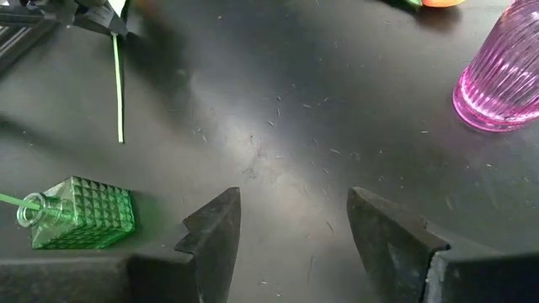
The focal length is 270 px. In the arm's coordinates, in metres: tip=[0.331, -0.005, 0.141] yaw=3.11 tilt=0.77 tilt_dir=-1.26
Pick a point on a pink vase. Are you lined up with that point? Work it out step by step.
Pink vase: at (501, 82)
Going straight down, the gripper lands at: (338, 226)
Error right in the picture ~ 0.124 m
Error up in the picture ~ 0.090 m
Picture right, in the arm's axes = (cos(yaw), sin(yaw)) = (cos(3.11), sin(3.11)) = (-1.000, 0.032)
Picture up, in the arm's axes = (-sin(yaw), cos(yaw)) = (-0.032, -1.000)
Move = error right * picture right + error up * picture up = 0.124 * (-1.000, 0.032) + 0.090 * (-0.032, -1.000) = (-0.127, -0.086) m
New position = tip + move = (0.331, -0.005) + (-0.127, -0.086) = (0.204, -0.091) m
Length of the move = sqrt((-0.127)**2 + (-0.086)**2) = 0.153 m
Lined up (within 0.02 m)? 0.153 >= 0.02, so no
